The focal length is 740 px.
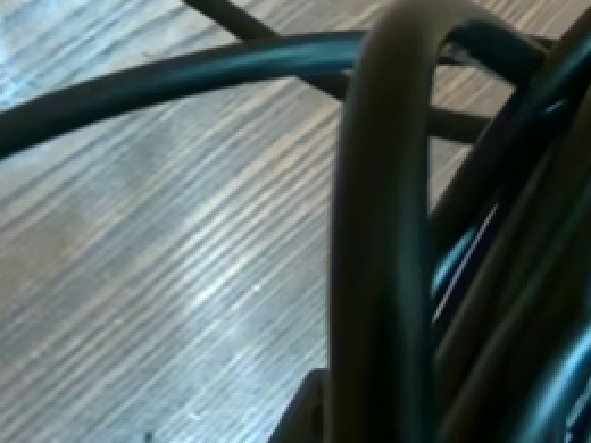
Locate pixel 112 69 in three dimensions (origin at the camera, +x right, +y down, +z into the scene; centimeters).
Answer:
(-5.3, -4.5, 22.1)

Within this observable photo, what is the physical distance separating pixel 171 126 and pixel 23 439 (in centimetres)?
9.6

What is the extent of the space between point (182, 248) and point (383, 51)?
178 mm

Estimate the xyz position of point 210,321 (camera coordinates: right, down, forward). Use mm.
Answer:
(-25, 30, 236)

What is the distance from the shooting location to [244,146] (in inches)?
9.33

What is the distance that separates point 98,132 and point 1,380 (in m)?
0.073

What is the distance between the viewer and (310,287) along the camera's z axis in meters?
0.248

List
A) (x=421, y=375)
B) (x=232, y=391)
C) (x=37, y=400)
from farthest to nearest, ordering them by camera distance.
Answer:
1. (x=232, y=391)
2. (x=37, y=400)
3. (x=421, y=375)

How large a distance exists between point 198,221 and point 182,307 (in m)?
0.026

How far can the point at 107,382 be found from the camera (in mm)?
227

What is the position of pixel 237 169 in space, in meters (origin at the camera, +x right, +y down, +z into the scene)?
(-0.018, -0.017, 0.236)

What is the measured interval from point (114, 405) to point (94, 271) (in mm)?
40

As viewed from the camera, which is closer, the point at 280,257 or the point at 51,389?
the point at 51,389

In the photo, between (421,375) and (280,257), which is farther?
(280,257)

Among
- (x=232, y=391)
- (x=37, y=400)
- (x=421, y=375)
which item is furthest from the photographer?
(x=232, y=391)

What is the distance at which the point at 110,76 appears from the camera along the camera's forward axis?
0.699 ft

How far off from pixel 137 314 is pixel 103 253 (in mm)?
21

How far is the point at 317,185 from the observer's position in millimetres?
247

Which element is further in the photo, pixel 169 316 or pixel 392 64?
pixel 169 316

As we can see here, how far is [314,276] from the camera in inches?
9.77

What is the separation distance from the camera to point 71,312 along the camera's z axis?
0.221m

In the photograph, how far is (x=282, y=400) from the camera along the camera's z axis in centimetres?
24.7

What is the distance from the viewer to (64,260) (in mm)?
220
